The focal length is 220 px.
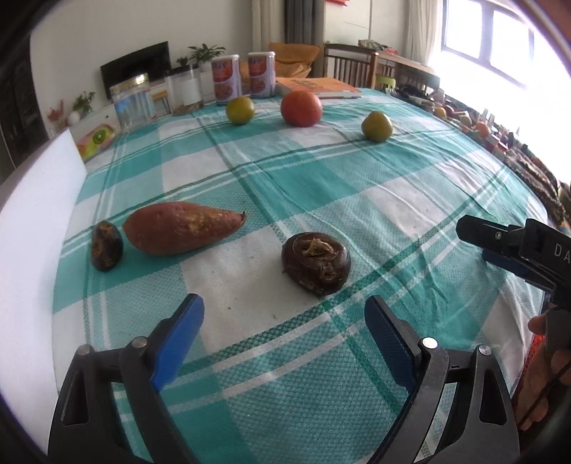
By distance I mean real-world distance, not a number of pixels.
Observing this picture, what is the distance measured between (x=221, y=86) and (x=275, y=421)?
54.0 centimetres

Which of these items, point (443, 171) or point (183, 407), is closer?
point (183, 407)

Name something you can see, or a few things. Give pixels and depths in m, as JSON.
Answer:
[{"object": "teal checked tablecloth", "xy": [321, 186], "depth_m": 0.214}, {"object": "red-orange fruit", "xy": [301, 108], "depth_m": 0.293}, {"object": "small dark tuber", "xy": [106, 245], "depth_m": 0.136}, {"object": "yellow-green fruit", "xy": [240, 111], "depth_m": 0.308}, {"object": "dark brown round tuber", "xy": [316, 263], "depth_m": 0.130}, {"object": "sweet potato", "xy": [182, 232], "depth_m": 0.140}]

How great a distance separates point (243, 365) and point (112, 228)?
14.7 centimetres

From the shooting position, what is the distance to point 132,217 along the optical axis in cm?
13.7

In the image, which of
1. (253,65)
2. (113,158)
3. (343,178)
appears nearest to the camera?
(343,178)

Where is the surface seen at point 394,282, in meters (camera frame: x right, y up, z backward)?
(0.079, -0.033, -0.141)

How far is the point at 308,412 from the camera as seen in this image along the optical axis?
89mm

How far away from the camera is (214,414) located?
0.087 metres

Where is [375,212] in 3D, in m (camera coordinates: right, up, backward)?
(0.085, 0.022, -0.188)

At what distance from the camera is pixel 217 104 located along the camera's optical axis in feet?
1.413

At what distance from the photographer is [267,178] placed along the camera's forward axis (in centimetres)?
22.0

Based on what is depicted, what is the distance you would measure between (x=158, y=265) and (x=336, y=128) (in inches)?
12.32

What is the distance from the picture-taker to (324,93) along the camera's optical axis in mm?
440

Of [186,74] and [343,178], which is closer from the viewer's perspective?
[343,178]

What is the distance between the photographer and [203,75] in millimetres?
1933

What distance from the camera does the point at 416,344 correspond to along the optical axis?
0.066 m

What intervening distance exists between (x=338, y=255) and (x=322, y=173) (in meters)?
0.127
